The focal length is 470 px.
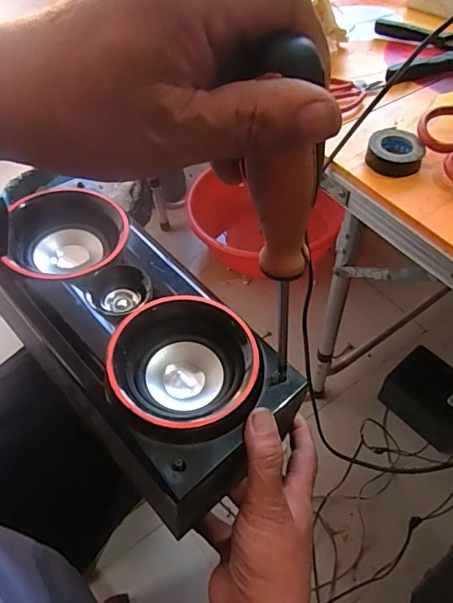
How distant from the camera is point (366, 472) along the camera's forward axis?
2.538 feet

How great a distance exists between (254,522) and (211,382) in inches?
3.85

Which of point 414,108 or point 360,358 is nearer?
point 414,108

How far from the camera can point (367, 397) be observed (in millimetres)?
876

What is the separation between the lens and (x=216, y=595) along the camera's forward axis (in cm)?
29.6

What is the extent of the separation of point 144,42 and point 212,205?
1.04 meters

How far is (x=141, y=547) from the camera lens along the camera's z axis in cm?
75.1

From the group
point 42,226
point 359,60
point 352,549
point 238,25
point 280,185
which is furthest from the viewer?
point 352,549

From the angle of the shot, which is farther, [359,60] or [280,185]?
[359,60]

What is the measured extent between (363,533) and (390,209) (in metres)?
0.56

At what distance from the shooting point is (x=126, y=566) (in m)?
0.73

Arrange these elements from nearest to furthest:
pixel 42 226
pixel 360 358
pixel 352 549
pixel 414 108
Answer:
1. pixel 42 226
2. pixel 414 108
3. pixel 352 549
4. pixel 360 358

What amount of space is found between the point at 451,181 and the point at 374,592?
0.60 metres

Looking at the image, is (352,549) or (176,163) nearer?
(176,163)

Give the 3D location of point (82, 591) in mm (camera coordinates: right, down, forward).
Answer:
(-104, 209, 343)

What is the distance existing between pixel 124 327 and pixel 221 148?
0.18m

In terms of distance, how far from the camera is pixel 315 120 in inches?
6.26

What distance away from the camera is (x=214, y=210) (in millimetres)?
1189

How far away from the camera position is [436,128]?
1.566 ft

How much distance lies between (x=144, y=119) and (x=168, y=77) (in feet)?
0.05

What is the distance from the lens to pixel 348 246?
54.9 centimetres

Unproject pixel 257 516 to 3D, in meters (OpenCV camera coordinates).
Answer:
(0.019, 0.128, 0.277)

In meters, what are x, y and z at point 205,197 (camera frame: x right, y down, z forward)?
(-0.050, -0.259, 1.162)
